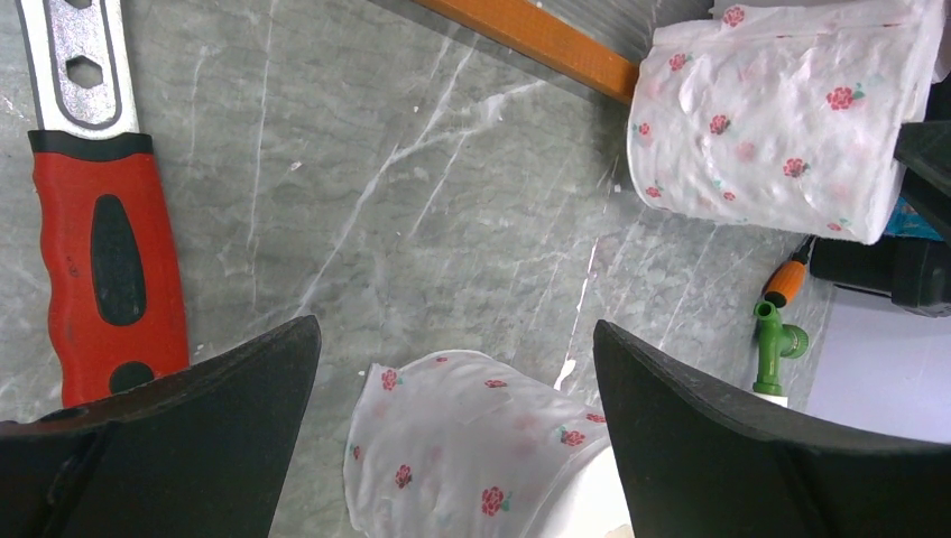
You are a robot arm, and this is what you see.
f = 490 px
- Should the hand be moved left or right to match up with the red-handled wrench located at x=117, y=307?
(A) right (B) left
- B
- From where this photo was taken, how far away is the red-handled wrench?
(A) 0.151 m (B) 0.984 m (C) 0.527 m (D) 0.283 m
- A
